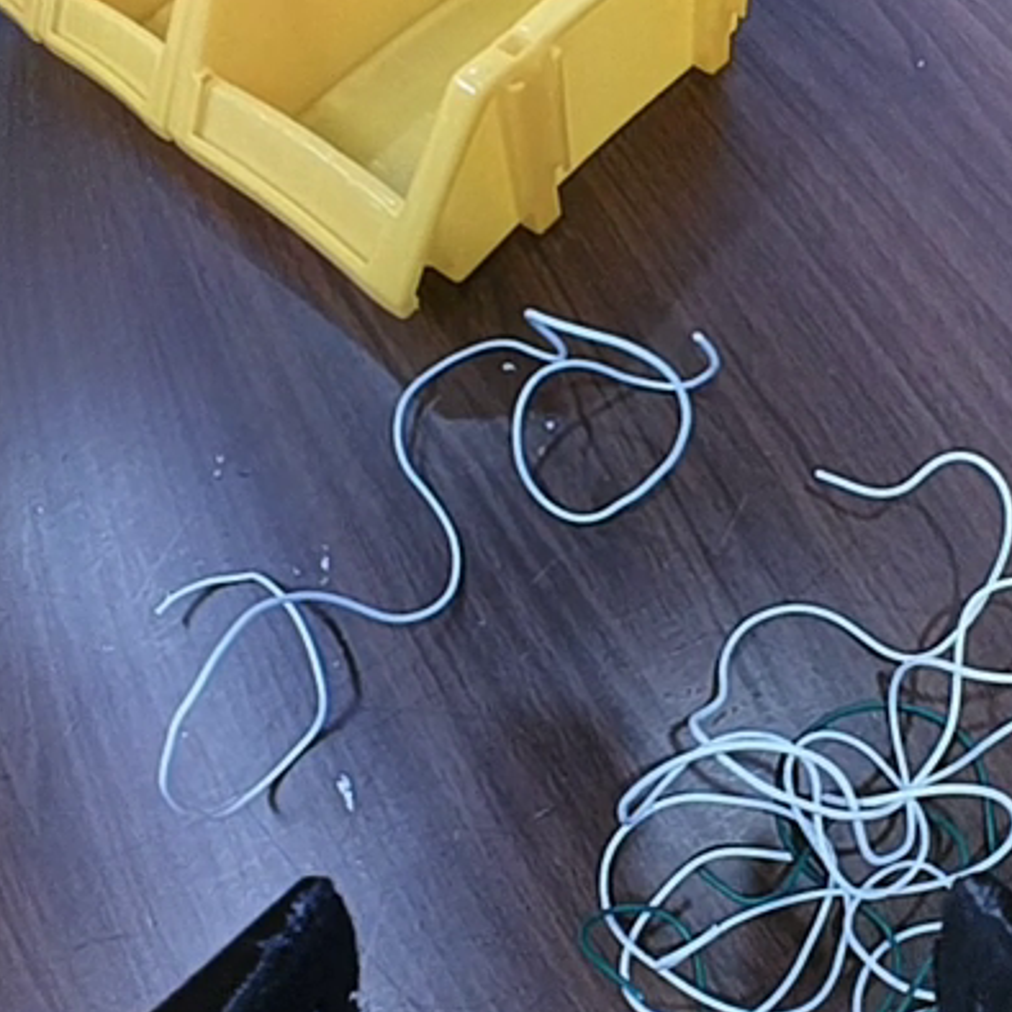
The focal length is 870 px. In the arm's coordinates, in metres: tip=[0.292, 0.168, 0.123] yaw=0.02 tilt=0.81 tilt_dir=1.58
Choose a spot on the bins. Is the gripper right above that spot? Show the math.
Bins: pixel (494, 145)
Spot straight below the gripper: (643, 873)
Gap right in the picture ~ -0.035 m
Gap up in the picture ~ 0.171 m
Picture right, in the arm's axes = (cos(yaw), sin(yaw)) = (cos(0.02), sin(0.02)) = (1.000, 0.020)
Picture up, in the arm's axes = (-sin(yaw), cos(yaw)) = (-0.020, 1.000)
Move = gap right * picture right + gap up * picture up = -0.035 * (1.000, 0.020) + 0.171 * (-0.020, 1.000) = (-0.038, 0.170) m
Goal = tip + move = (0.292, 0.168) + (-0.038, 0.170) = (0.254, 0.338) m
Length of the move = sqrt((-0.038)**2 + 0.170**2) = 0.174 m
Lined up (within 0.02 m)? 0.174 >= 0.02, so no
